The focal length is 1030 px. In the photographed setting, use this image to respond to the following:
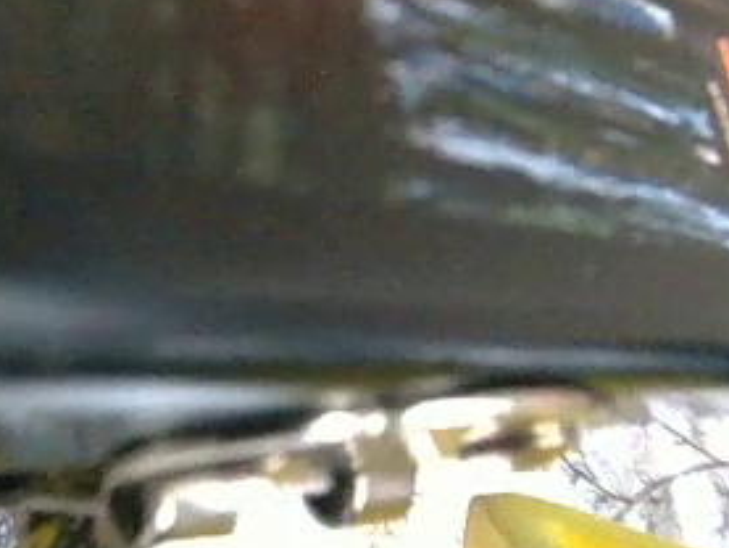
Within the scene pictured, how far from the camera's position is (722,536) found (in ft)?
0.754

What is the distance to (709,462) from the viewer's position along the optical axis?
0.767ft

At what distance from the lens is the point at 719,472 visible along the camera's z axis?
237mm

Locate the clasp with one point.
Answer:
(353, 454)

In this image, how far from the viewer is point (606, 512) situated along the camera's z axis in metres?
0.198
